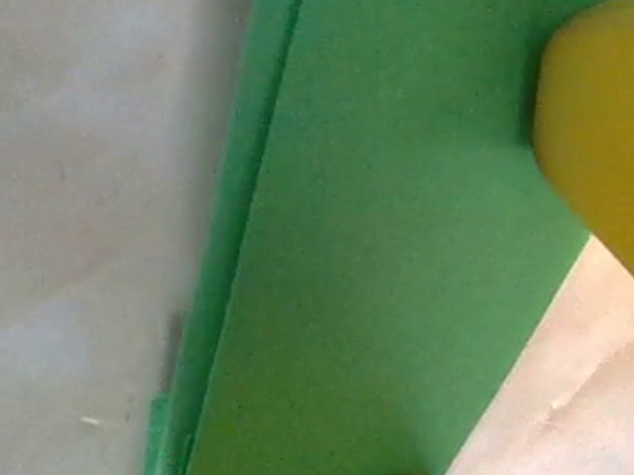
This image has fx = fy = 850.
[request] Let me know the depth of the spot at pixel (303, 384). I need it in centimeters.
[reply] approximately 7.8 centimeters
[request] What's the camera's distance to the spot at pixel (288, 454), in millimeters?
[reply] approximately 80 millimeters
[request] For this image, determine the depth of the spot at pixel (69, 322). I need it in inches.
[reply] approximately 2.7 inches
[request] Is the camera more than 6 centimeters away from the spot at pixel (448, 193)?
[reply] yep
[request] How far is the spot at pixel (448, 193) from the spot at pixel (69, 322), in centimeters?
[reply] approximately 3.5 centimeters
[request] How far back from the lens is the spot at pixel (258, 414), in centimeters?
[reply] approximately 7.7 centimeters
